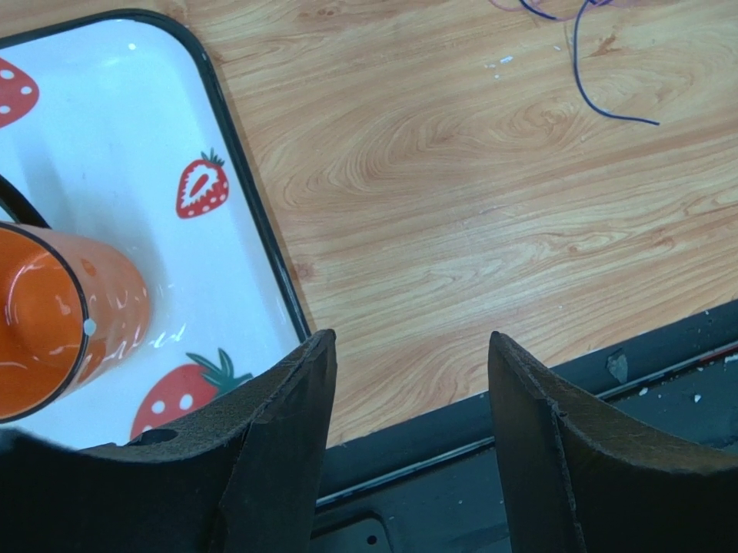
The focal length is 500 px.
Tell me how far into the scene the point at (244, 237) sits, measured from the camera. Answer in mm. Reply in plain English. It's roughly 317 millimeters from the lens.
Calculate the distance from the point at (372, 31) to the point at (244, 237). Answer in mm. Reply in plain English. It comes to 157 millimeters.
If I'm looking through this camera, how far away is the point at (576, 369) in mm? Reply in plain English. Roughly 352 millimeters.
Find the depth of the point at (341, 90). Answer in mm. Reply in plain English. The depth is 325 millimeters.
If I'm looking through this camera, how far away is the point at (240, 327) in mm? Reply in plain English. Around 319 millimeters.
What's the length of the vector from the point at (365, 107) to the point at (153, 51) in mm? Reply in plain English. About 129 millimeters, straight-line.
